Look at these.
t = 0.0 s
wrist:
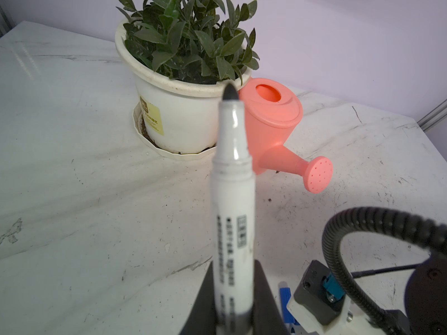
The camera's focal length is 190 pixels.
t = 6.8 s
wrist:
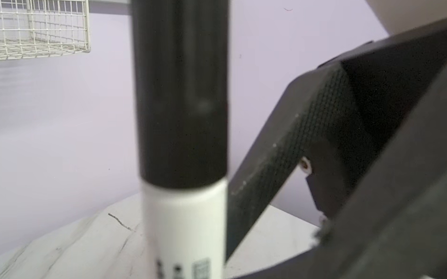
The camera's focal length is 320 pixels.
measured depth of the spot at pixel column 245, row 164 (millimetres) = 92
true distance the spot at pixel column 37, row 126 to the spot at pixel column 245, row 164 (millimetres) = 483
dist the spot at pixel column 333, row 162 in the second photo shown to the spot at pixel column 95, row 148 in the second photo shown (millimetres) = 541
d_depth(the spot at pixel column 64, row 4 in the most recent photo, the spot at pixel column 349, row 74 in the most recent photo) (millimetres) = 337
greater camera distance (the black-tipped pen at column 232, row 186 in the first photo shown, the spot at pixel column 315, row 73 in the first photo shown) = spot at pixel column 315, row 73 in the first photo shown
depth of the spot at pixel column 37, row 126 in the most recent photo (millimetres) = 471
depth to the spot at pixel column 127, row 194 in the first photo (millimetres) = 272
